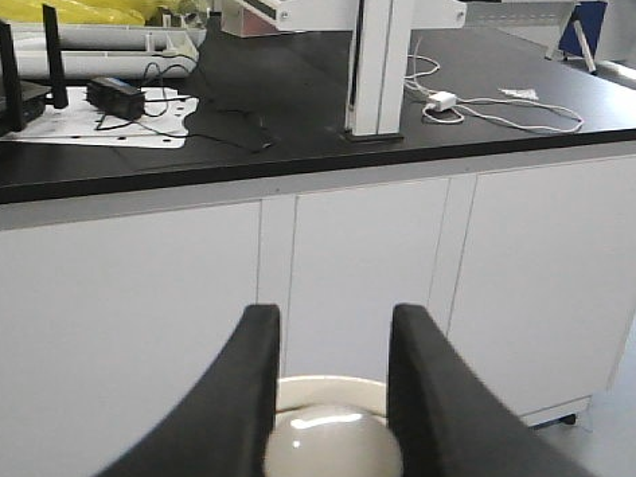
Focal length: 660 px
Which is nearer in depth, pixel 572,198 or pixel 184,426?
pixel 184,426
How much farther from the viewer is pixel 436,97 than pixel 233,441? Measure in inches.
46.0
i need the depth for pixel 498,436
Measure in inches.
3.2
Compute the depth of pixel 117,441 in camera coordinates. Measure in inches.
44.1
How far would I have to move to get from pixel 180,472 to pixel 572,198 in a straight line? Measure in inches.
51.9
Now find how far pixel 498,436 is from pixel 436,97. Measure in inches.
48.0
What distance is pixel 180,472 from the camera at? Measure in inches.
2.9
